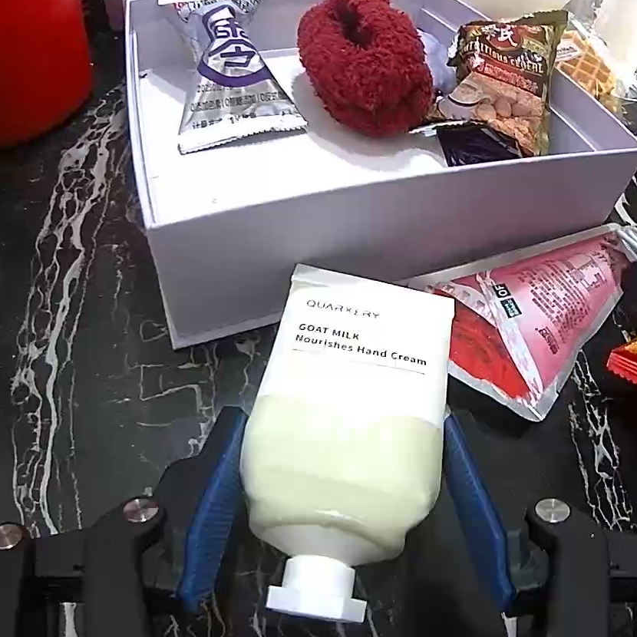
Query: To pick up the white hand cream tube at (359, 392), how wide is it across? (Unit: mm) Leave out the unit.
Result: 48
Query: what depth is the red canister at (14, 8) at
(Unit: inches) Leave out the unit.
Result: 6.5
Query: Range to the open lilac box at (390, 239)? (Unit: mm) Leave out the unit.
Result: 162
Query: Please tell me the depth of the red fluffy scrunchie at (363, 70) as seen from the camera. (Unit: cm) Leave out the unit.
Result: 20.8
